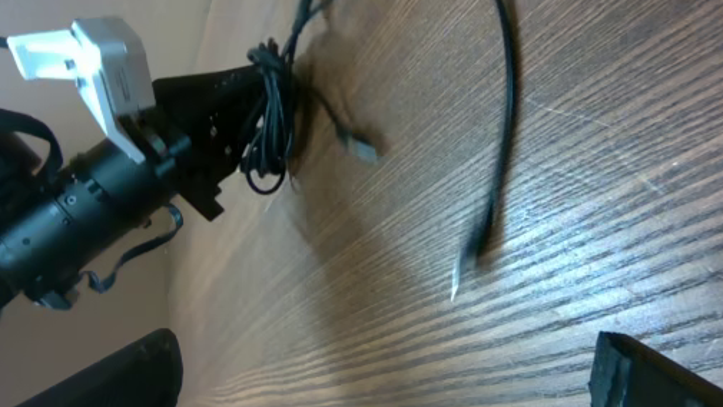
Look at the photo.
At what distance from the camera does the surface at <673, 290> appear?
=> 10.9 centimeters
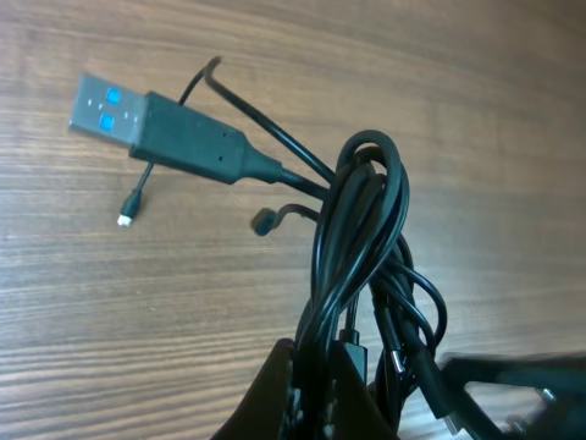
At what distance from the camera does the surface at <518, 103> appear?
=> 49.7 centimeters
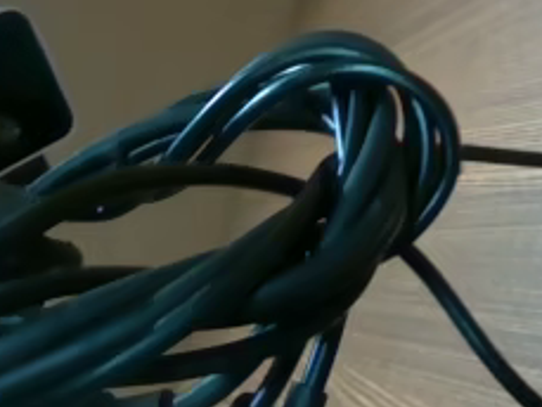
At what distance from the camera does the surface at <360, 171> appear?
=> 10.9 centimeters
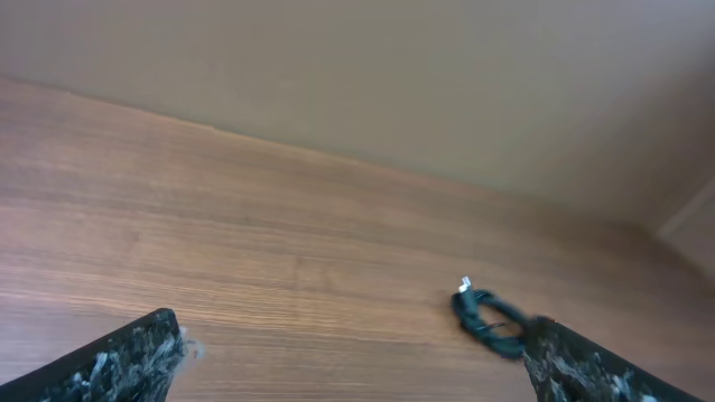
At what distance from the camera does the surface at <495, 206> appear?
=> 72.3 centimeters
